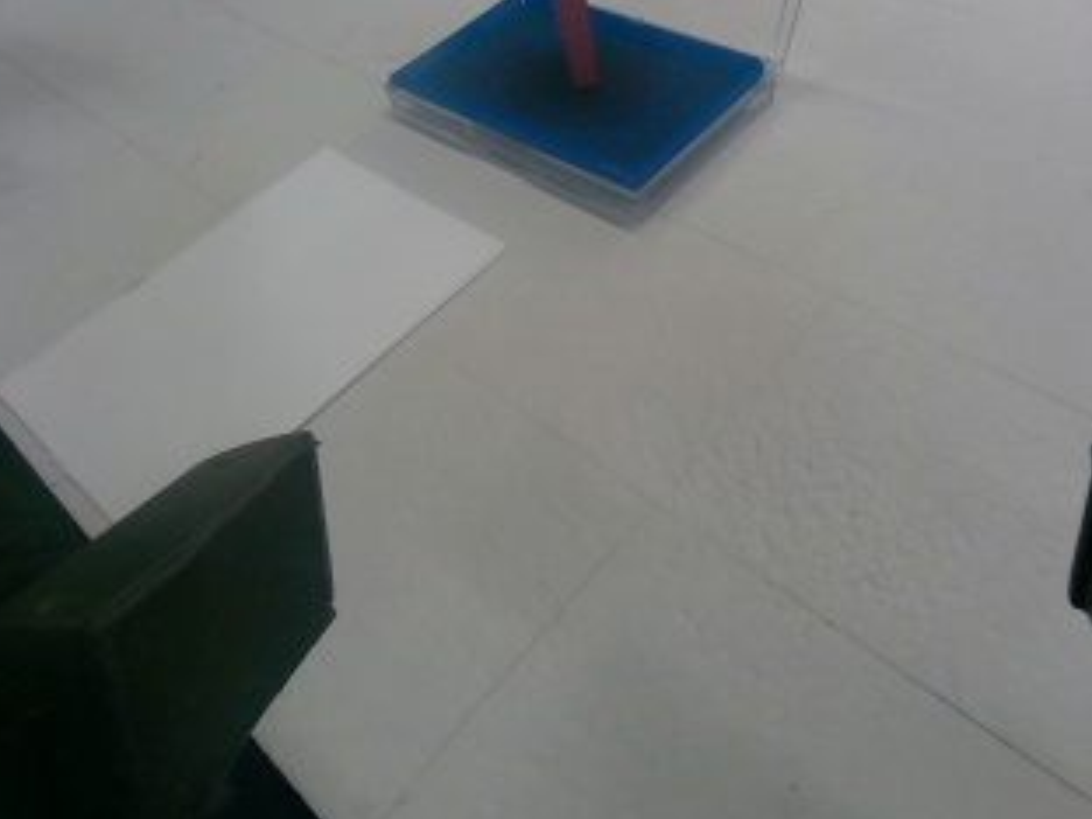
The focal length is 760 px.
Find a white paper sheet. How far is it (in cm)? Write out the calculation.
Position in the image: (218, 351)
Opposite edges: (64, 465), (424, 205)
Size in pixels = sqrt((424 - 64)^2 + (465 - 205)^2) = 444 px
Physical size: about 14.7 cm
Distance = focal length * physical size / size in pixels = 760 * 14.7 / 444 = 25.2 cm
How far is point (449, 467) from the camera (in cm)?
21.9
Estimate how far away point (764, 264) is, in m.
0.25
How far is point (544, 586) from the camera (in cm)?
19.5
